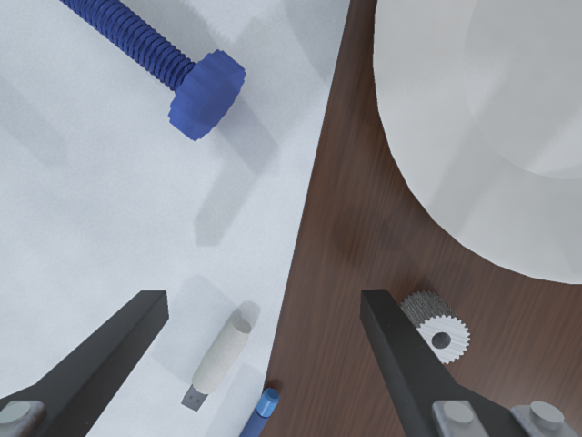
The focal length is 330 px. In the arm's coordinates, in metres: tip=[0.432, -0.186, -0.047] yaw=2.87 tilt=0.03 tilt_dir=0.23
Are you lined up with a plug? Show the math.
Plug: pixel (217, 362)
Where the gripper would land: (270, 274)
Gap right in the image ≈ -0.021 m
Gap up in the image ≈ -0.034 m
Image right, in the arm's axes = (cos(yaw), sin(yaw)) = (cos(2.87), sin(2.87)) = (-0.963, 0.268)
Image up, in the arm's axes = (-sin(yaw), cos(yaw)) = (-0.268, -0.963)
Move = gap right × image right + gap up × image up = -0.021 × (-0.963, 0.268) + (-0.034) × (-0.268, -0.963) = (0.029, 0.027) m
New position = tip + move = (0.432, -0.186) + (0.029, 0.027) = (0.461, -0.159) m
Length of the move = √(0.029² + 0.027²) = 0.040 m
Lined up (within 0.02 m)? 0.040 ≥ 0.02, so no
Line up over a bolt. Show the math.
Bolt: pixel (169, 66)
Where the gripper would land: (270, 274)
Gap right in the image ≈ -0.028 m
Gap up in the image ≈ 0.076 m
Image right, in the arm's axes = (cos(yaw), sin(yaw)) = (cos(2.87), sin(2.87)) = (-0.963, 0.268)
Image up, in the arm's axes = (-sin(yaw), cos(yaw)) = (-0.268, -0.963)
Move = gap right × image right + gap up × image up = -0.028 × (-0.963, 0.268) + 0.076 × (-0.268, -0.963) = (0.007, -0.081) m
New position = tip + move = (0.432, -0.186) + (0.007, -0.081) = (0.439, -0.267) m
Length of the move = √(0.007² + (-0.081)²) = 0.081 m
Lined up to begin with (within 0.02 m)? 0.081 ≥ 0.02, so no
